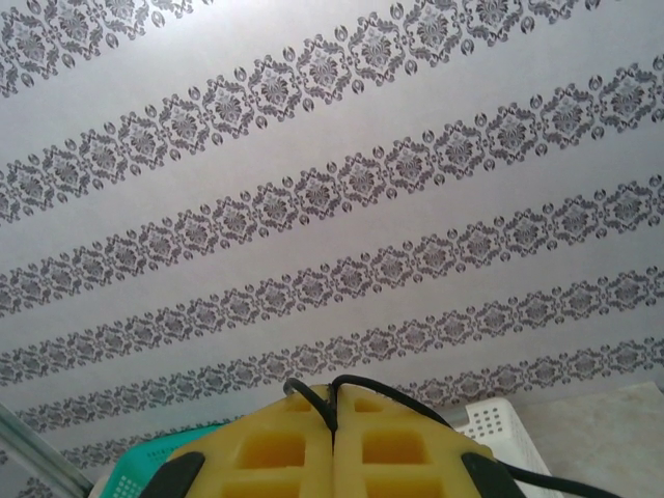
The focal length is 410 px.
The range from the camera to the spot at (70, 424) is 80.4 cm.
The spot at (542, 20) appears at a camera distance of 40.4 cm.
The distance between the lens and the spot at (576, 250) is 53.4 cm.
